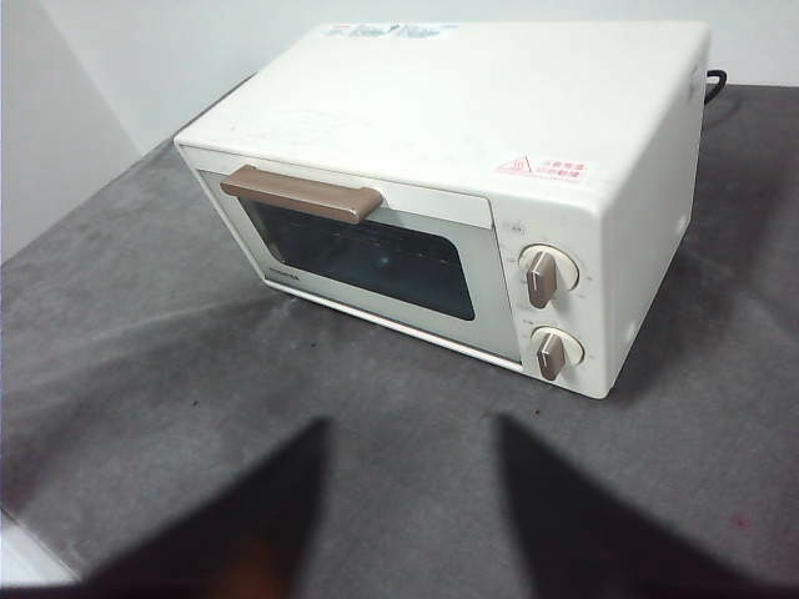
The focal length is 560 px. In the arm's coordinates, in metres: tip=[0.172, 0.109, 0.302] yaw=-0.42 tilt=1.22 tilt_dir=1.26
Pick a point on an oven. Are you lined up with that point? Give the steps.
Oven: at (437, 187)
Where the gripper would land if it went straight down: below the image
Gap right in the image ≈ -0.005 m
Gap up in the image ≈ 0.222 m
Image right, in the arm's axes = (cos(yaw), sin(yaw)) = (cos(-0.42), sin(-0.42)) = (0.913, -0.408)
Image up, in the arm's axes = (-sin(yaw), cos(yaw)) = (0.408, 0.913)
Move = gap right × image right + gap up × image up = -0.005 × (0.913, -0.408) + 0.222 × (0.408, 0.913) = (0.086, 0.205) m
Target = tip + move = (0.172, 0.109) + (0.086, 0.205) = (0.258, 0.314) m
Length of the move = √(0.086² + 0.205²) = 0.222 m
Lined up (within 0.02 m)? 0.222 ≥ 0.02, so no
